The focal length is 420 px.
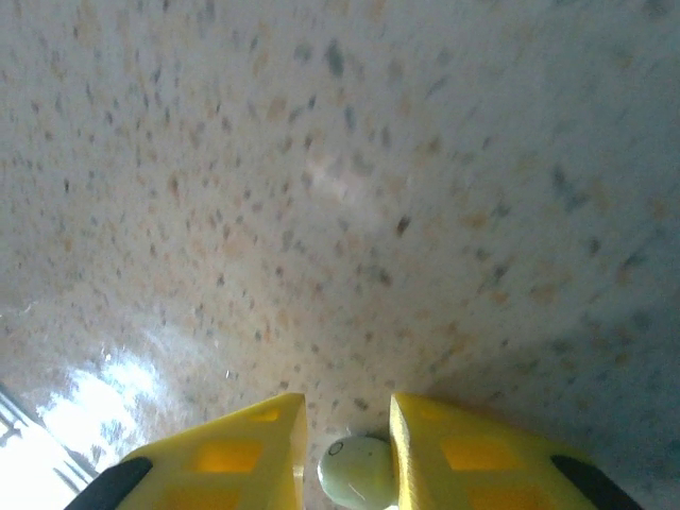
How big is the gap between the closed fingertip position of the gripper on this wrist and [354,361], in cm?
1.2

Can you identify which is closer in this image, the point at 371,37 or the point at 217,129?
the point at 371,37

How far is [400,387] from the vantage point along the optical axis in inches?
3.55

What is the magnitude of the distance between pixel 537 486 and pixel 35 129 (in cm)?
14.5

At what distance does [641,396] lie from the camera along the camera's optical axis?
65 mm

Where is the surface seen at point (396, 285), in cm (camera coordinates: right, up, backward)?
(1.0, -0.5, -7.9)

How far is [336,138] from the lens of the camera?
0.237 feet

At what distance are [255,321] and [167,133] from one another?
0.048m

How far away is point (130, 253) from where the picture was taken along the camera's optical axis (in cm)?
11.9

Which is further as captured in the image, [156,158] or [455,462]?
[156,158]

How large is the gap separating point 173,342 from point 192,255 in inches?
1.50

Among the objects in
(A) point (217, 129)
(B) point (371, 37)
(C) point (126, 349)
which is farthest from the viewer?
(C) point (126, 349)

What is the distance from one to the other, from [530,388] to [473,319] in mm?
16

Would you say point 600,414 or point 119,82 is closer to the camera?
point 600,414

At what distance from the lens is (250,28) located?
0.233 ft

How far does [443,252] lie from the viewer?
7.1 centimetres

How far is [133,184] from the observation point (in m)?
0.105

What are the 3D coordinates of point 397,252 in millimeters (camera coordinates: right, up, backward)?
(10, 1, -76)

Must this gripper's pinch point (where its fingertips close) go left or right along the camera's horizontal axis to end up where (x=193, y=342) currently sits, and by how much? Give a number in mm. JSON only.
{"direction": "left", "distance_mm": 45}

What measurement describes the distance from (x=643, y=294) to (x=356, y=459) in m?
0.065

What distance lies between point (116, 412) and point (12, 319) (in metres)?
0.070

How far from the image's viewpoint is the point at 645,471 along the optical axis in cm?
7.1

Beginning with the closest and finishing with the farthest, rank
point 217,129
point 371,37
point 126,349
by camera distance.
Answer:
point 371,37
point 217,129
point 126,349

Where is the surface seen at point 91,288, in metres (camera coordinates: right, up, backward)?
(-0.085, -0.010, -0.140)

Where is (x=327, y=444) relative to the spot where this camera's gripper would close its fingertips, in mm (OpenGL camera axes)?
(-5, -16, -19)

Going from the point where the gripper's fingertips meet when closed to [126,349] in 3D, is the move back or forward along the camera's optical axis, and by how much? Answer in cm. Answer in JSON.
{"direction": "forward", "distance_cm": 5.4}

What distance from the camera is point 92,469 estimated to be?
0.769 feet
